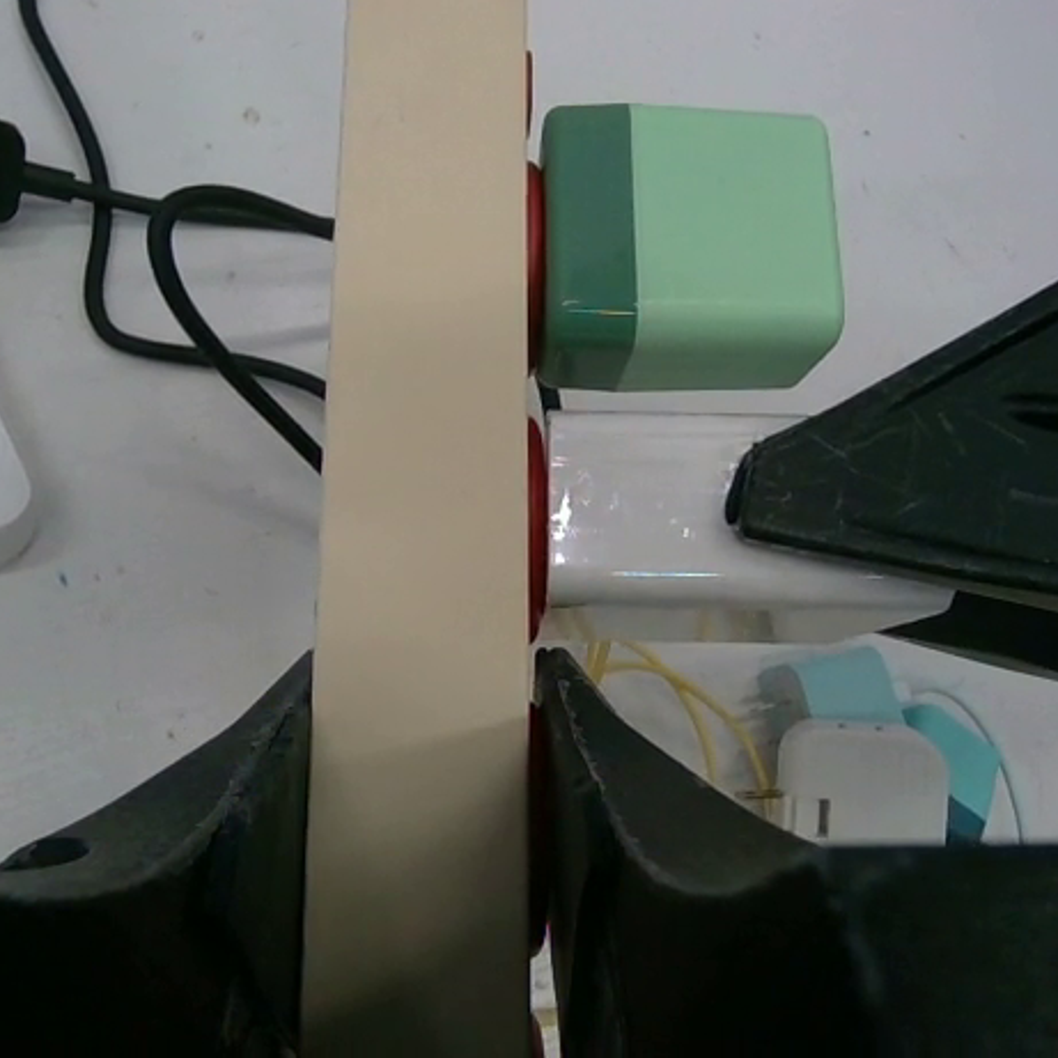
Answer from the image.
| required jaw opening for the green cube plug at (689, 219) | 4.4cm. |
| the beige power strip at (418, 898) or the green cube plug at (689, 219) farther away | The green cube plug. |
